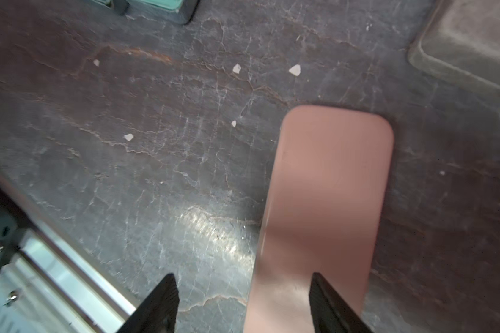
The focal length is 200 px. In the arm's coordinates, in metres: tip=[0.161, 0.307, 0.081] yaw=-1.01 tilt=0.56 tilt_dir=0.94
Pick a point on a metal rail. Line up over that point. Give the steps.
Metal rail: at (62, 260)
Going straight down, the gripper lands at: (257, 254)
Offset right in the image ≈ -0.201 m
Offset up in the image ≈ -0.028 m
Image right, in the arm's axes = (cos(yaw), sin(yaw)) = (cos(-1.01), sin(-1.01)) = (0.532, -0.847)
Image up, in the arm's axes = (-sin(yaw), cos(yaw)) = (0.847, 0.532)
Move = offset right × image right + offset up × image up = -0.201 × (0.532, -0.847) + (-0.028) × (0.847, 0.532) = (-0.131, 0.155) m
Goal = tip + move = (0.161, 0.307) + (-0.131, 0.155) = (0.030, 0.462) m
Length of the move = √((-0.131)² + 0.155²) = 0.203 m
Already lined up (within 0.02 m)? 0.203 ≥ 0.02, so no
